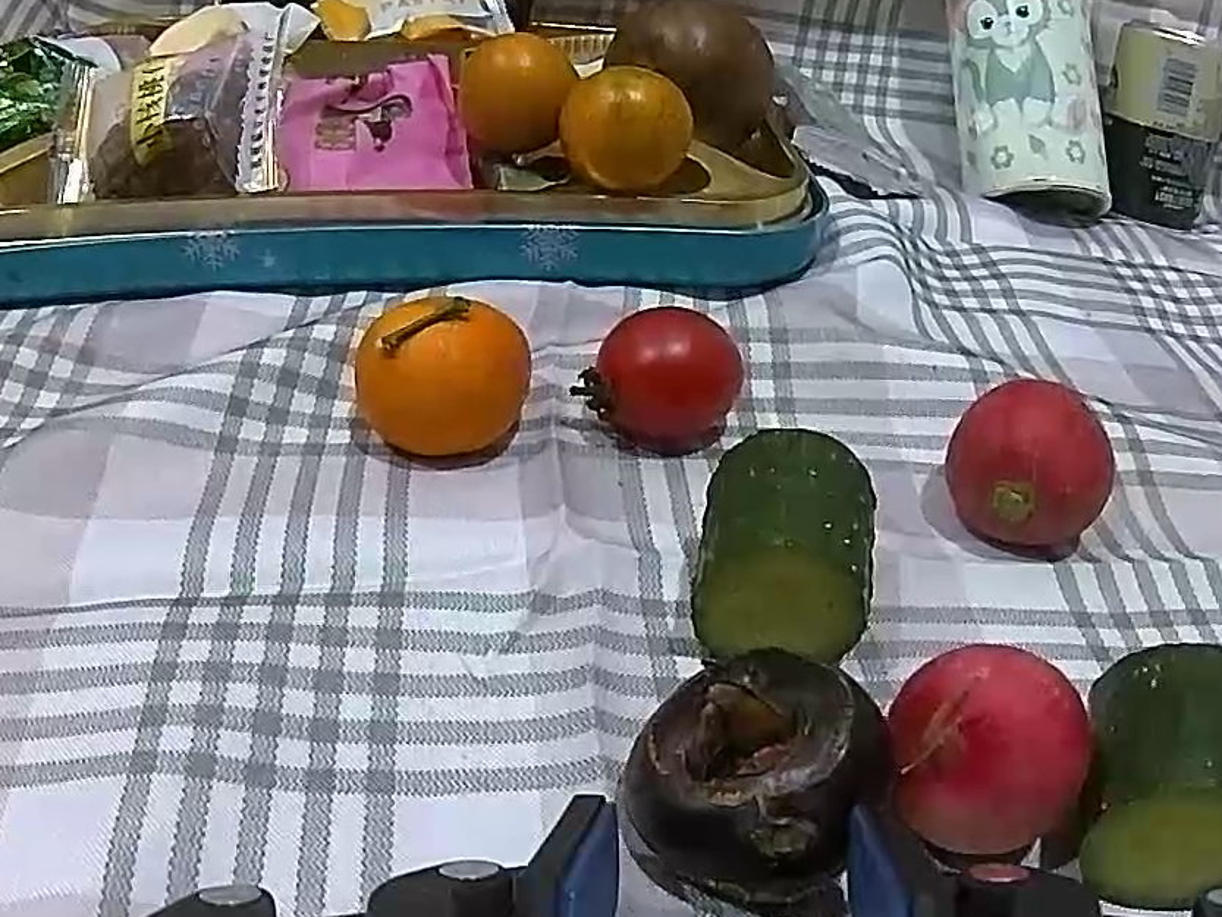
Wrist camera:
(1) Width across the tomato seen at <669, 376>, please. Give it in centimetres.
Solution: 3 centimetres
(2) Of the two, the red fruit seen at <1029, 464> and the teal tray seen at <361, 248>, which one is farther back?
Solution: The teal tray
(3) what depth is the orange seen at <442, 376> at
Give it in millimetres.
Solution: 238 millimetres
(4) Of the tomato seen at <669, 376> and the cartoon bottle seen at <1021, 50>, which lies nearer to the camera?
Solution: The tomato
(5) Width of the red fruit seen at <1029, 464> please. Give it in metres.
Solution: 0.04 metres
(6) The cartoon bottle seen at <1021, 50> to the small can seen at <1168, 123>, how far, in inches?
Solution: 3 inches
